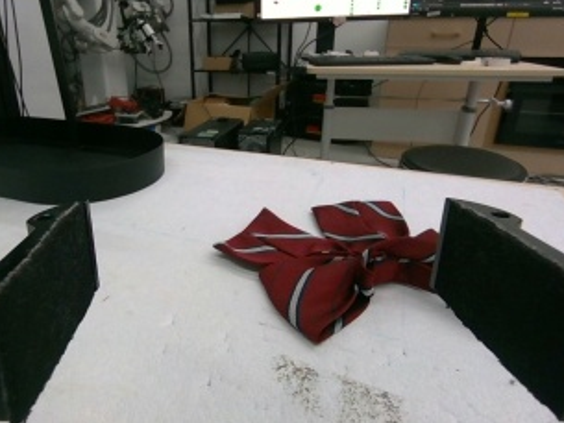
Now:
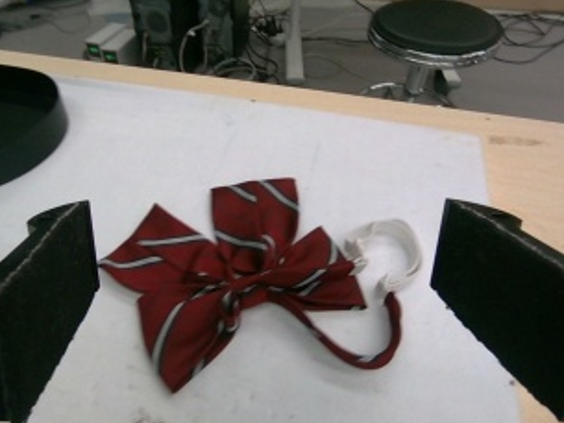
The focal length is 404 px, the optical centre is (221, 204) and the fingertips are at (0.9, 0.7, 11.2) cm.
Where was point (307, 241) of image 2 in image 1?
[423, 236]
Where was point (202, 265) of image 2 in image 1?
[321, 248]
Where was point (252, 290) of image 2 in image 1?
[383, 260]
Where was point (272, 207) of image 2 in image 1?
[377, 218]
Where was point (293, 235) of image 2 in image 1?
[405, 233]
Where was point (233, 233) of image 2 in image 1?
[343, 233]
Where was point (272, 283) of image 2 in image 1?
[402, 255]
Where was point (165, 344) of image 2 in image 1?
[300, 301]
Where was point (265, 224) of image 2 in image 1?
[374, 227]
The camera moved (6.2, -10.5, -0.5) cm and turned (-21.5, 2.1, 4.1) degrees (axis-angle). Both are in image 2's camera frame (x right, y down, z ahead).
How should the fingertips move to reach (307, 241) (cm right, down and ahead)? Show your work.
Same point in image 1: (423, 236)
Lens distortion: small
Corrected for the turn = (423, 236) rotated by (21.5, -2.1, -4.1) degrees = (410, 67)
Shift in y = 67 - 241 = -174 px
Pixels from centre = 67 - 204 = -137 px
Depth = (focal length * move down - pixels from centre * move ahead) / shift = (404 * (-10.5) - (-137) * (-0.5)) / (-174) = (-4242 - 68.5) / (-174) = -4310.5 / (-174) = 24.8 cm
Right of the camera = (x - centre x) * depth / focal length = (307 - 221) * 24.8 / 404 = 5.3 cm
Down from the camera = (y - centre y) * depth / focal length = (241 - 204) * 24.8 / 404 = 2.3 cm
From the fingertips = (right, down, depth) - fingertips = (5.3, 2.3, 24.8) - (0.9, 0.7, 11.2) = (4.4, 1.6, 13.6) cm
If I closed now, would that point be between the fingertips? no
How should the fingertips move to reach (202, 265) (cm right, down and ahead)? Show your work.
Same point in image 1: (321, 248)
Lens distortion: small
Corrected for the turn = (321, 248) rotated by (21.5, -2.1, -4.1) degrees = (306, 87)
Shift in y = 87 - 265 = -178 px
Pixels from centre = 87 - 204 = -117 px
Depth = (focal length * move down - pixels from centre * move ahead) / shift = (404 * (-10.5) - (-117) * (-0.5)) / (-178) = (-4242 - 58.5) / (-178) = -4300.5 / (-178) = 24.2 cm
Right of the camera = (x - centre x) * depth / focal length = (202 - 221) * 24.2 / 404 = -1.1 cm
Down from the camera = (y - centre y) * depth / focal length = (265 - 204) * 24.2 / 404 = 3.7 cm
From the fingertips = (right, down, depth) - fingertips = (-1.1, 3.7, 24.2) - (0.9, 0.7, 11.2) = (-2.0, 3.0, 13.0) cm
If I closed now, would that point be between the fingertips? no
